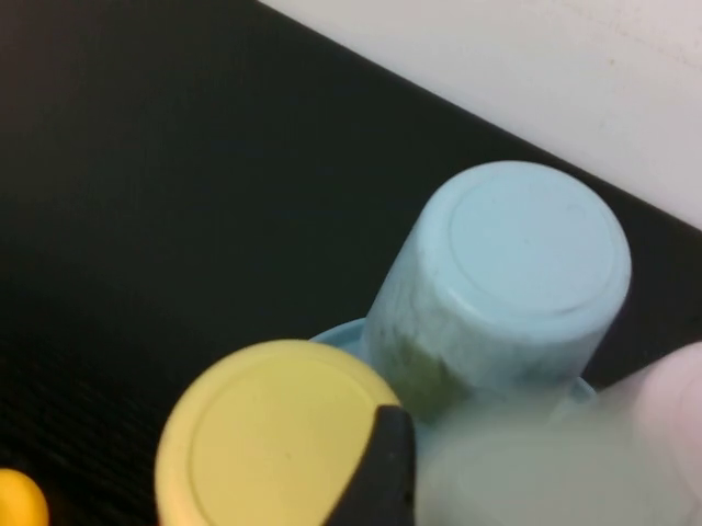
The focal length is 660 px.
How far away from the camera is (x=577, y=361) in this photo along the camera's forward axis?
18.6 cm

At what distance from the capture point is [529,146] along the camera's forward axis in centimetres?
42.4

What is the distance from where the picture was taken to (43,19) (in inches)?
16.62

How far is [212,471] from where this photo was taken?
149 mm

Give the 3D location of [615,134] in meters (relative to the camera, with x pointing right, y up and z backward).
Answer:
(0.161, 0.081, -0.394)

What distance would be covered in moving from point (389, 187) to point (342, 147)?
0.130ft

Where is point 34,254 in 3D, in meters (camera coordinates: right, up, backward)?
(-0.158, 0.008, -0.342)

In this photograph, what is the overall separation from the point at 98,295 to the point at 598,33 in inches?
11.49

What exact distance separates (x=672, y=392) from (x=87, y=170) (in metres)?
0.318

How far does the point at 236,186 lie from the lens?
379 mm

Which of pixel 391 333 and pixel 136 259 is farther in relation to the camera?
pixel 136 259

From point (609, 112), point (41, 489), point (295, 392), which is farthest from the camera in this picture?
point (609, 112)

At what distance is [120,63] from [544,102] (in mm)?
261

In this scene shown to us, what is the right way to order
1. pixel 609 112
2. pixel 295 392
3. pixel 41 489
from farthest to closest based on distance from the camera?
pixel 609 112 > pixel 41 489 > pixel 295 392

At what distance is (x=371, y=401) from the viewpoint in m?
0.163

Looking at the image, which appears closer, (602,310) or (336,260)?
(602,310)

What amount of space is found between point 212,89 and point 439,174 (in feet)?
0.491

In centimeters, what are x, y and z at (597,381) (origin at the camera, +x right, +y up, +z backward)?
(13.3, -5.8, -34.9)

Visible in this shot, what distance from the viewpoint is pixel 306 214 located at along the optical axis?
0.375 metres

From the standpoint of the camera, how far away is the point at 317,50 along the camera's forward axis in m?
0.439

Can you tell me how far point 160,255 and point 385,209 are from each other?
0.128 meters

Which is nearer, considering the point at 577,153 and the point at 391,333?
the point at 391,333

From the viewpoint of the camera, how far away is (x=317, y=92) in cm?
42.1
